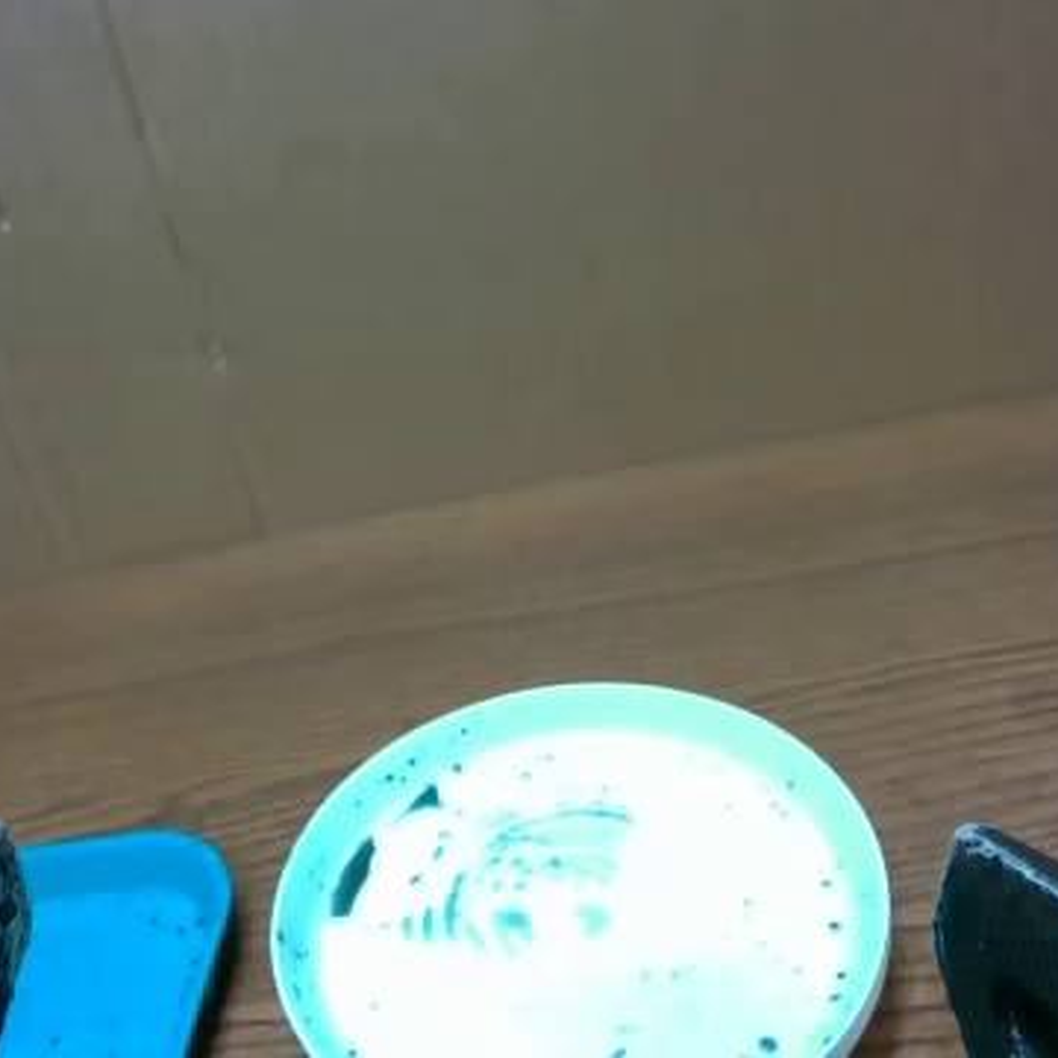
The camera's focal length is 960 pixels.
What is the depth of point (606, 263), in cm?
57.1
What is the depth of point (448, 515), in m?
0.619
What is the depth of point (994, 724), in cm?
35.2
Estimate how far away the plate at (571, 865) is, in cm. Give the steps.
Physical span ≈ 19.0 cm
Edges: (283, 869), (886, 869)
Apparent span = 886 − 283 = 603 px
Distance from the camera = focal length × physical span ÷ apparent span = 960 × 19.0 ÷ 603 = 30.2 cm
